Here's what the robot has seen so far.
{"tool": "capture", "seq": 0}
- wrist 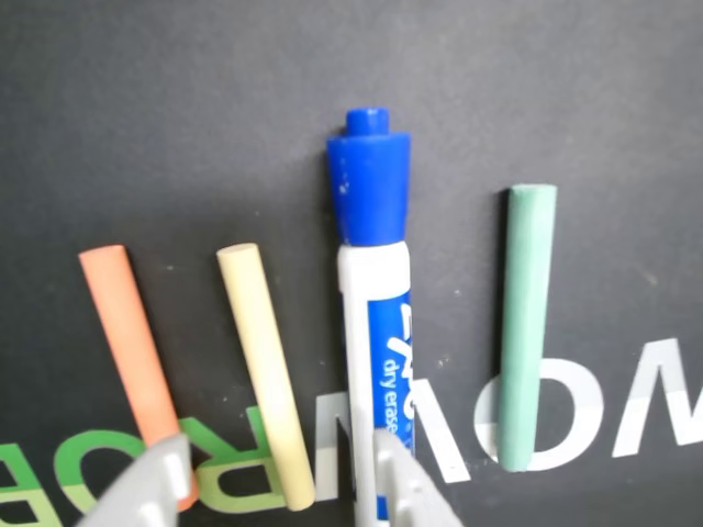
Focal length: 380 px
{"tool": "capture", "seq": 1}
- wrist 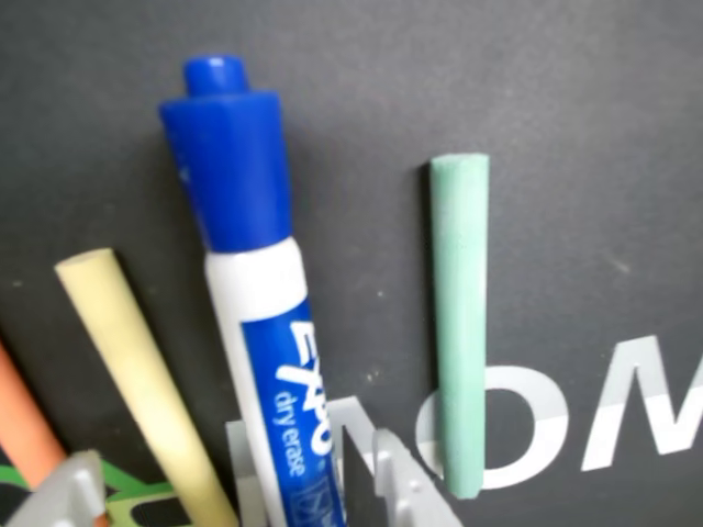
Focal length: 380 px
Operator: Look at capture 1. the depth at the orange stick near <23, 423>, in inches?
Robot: 3.3
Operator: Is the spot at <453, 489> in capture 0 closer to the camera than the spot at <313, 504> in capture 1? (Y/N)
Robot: N
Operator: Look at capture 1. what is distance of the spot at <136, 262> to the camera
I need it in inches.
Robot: 3.1
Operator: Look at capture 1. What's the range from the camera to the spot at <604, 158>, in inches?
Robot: 2.8
